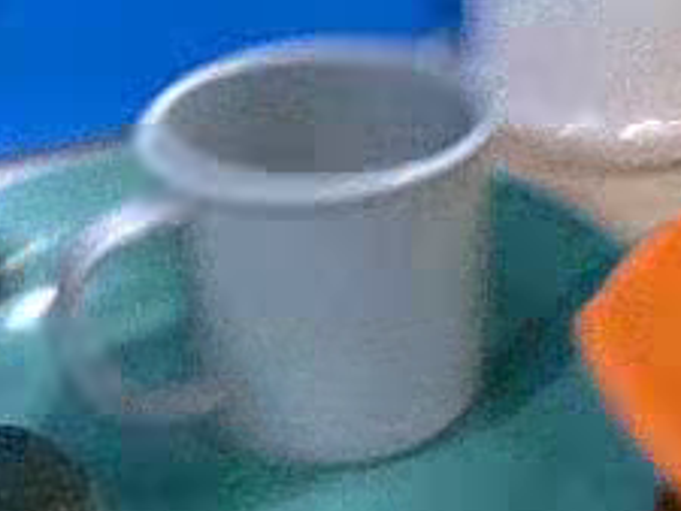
What's the actual width across the mug at (340, 297) in inches?

3.6

What is the depth value of the mug at (340, 297) in inches?

10.7

